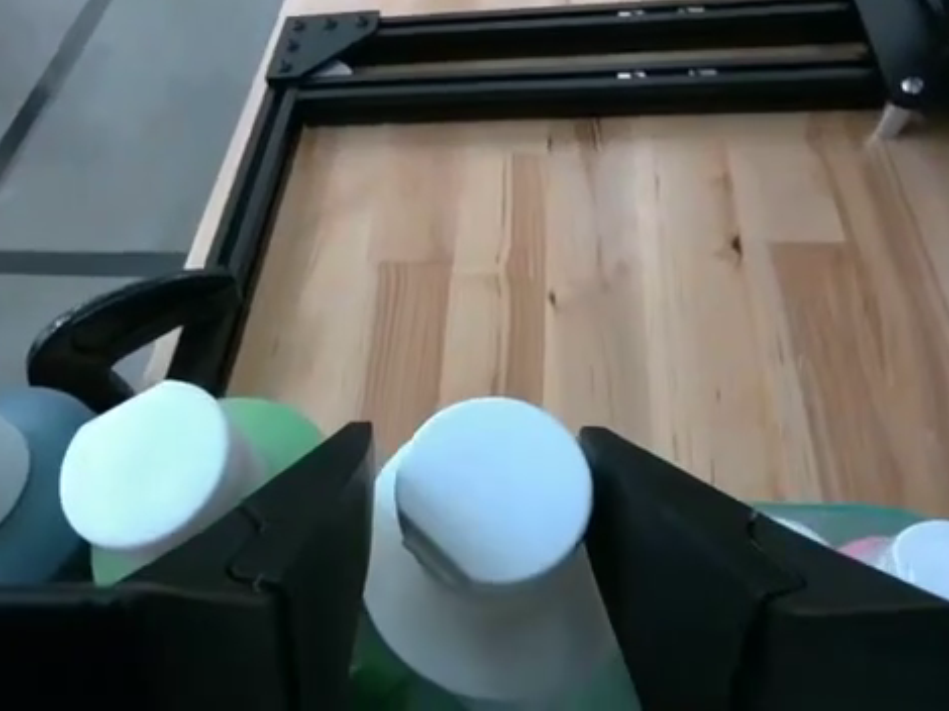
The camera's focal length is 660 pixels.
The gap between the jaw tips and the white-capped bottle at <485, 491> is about 0.019 meters.
